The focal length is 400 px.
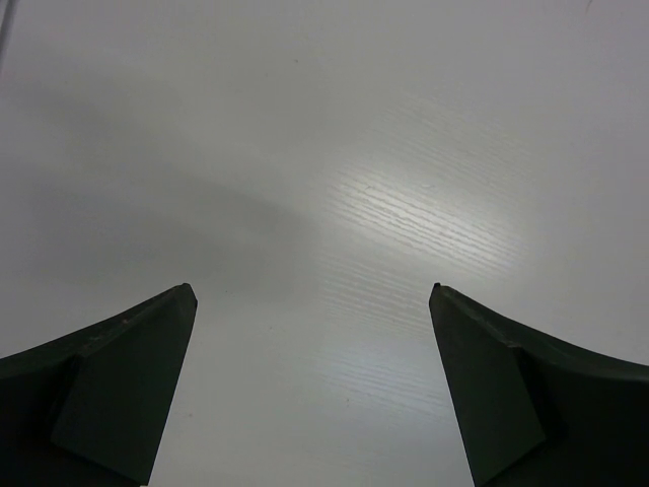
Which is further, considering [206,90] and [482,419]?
[206,90]

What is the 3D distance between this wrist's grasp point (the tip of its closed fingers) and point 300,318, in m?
0.14

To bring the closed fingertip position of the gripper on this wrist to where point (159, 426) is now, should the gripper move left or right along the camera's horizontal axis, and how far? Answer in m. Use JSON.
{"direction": "left", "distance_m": 0.045}

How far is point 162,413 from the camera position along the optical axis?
4.79 inches

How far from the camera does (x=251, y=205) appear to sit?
0.27m

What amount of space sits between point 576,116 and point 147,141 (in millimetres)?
303

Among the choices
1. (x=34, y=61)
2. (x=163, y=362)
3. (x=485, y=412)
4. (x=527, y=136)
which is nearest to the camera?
(x=485, y=412)

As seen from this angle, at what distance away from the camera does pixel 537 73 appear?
282mm

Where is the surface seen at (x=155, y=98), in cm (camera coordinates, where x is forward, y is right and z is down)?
(24.7, -10.8, -9.1)

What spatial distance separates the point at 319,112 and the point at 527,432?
8.94 inches

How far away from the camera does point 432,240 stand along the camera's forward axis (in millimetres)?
292

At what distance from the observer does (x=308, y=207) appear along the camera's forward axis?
27.3cm

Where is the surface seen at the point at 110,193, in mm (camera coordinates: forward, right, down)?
(252, -140, -32)

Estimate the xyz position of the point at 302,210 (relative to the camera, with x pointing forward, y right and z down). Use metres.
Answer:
(0.273, -0.018, -0.023)

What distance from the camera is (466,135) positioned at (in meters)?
0.28

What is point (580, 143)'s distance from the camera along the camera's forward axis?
0.30 m

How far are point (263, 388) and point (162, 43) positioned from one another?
0.789 feet

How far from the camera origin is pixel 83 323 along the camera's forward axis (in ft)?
0.86

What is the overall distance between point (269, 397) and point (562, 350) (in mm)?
246

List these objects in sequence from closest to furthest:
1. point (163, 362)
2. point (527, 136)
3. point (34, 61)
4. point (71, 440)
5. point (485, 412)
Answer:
point (71, 440) < point (485, 412) < point (163, 362) < point (34, 61) < point (527, 136)

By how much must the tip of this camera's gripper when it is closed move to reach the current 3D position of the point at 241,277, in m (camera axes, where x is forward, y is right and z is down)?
(0.125, -0.053, 0.005)

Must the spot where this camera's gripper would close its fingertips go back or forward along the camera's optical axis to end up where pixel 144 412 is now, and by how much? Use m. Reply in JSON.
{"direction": "back", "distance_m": 0.039}

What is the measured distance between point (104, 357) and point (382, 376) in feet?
0.81

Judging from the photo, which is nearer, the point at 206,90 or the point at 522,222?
the point at 206,90

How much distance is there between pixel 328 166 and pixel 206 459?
23.3cm

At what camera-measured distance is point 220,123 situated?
0.26 m
